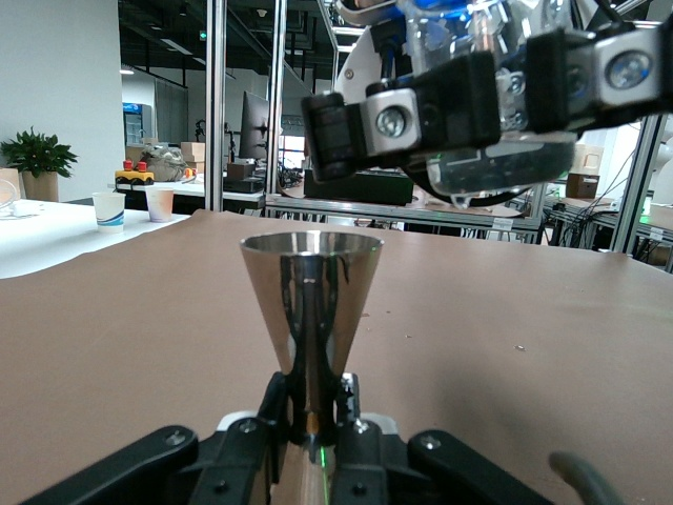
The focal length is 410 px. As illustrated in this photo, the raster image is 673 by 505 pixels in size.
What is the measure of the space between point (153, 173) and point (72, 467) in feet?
6.155

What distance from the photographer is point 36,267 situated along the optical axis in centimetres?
62.4

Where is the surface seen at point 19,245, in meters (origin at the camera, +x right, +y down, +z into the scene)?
(-0.582, -0.021, 0.733)

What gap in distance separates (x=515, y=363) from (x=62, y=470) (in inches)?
16.29

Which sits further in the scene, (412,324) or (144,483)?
(412,324)

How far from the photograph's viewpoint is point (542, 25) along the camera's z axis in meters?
0.165

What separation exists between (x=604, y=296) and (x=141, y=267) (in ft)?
2.602

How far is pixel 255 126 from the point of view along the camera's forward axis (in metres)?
2.036

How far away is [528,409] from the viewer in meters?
0.361

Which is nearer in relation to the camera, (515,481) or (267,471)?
(515,481)

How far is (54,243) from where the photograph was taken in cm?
76.8

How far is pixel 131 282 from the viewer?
1.928 ft

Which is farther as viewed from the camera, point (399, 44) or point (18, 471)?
point (18, 471)

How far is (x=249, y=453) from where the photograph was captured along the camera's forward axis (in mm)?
103

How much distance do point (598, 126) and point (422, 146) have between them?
0.060 m

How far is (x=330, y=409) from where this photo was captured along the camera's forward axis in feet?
0.446

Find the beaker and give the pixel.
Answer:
(495, 167)

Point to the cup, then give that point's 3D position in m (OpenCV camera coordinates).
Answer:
(308, 301), at (-0.009, 0.013, 0.117)

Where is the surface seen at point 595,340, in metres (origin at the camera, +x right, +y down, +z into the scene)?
(0.333, 0.108, 0.525)
